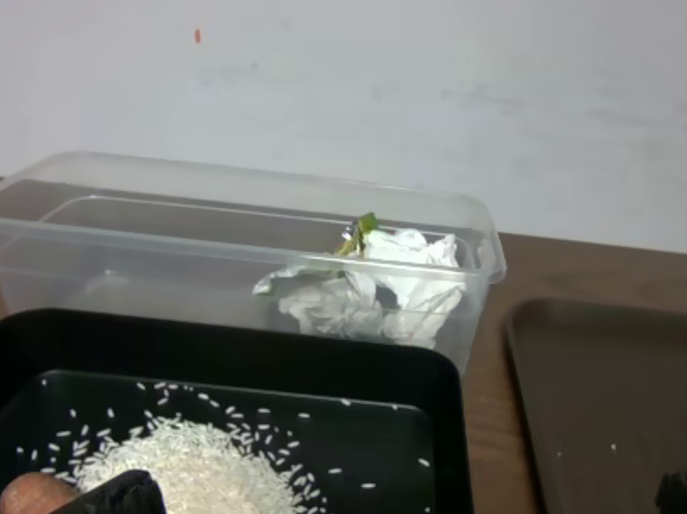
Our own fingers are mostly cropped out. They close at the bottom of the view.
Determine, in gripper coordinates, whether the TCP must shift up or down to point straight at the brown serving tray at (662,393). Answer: For pointing at the brown serving tray at (662,393), the required vertical shift in the gripper frame is down.
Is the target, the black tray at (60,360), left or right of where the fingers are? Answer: Confirmed: left.
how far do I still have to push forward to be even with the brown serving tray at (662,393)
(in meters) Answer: Something like 0.263 meters.
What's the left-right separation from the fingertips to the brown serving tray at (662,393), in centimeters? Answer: For the brown serving tray at (662,393): 18.7 centimeters to the right.
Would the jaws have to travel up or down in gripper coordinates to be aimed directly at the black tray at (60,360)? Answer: For pointing at the black tray at (60,360), the required vertical shift in the end effector's frame is down.
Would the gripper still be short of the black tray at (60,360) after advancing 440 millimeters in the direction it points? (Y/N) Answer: N.
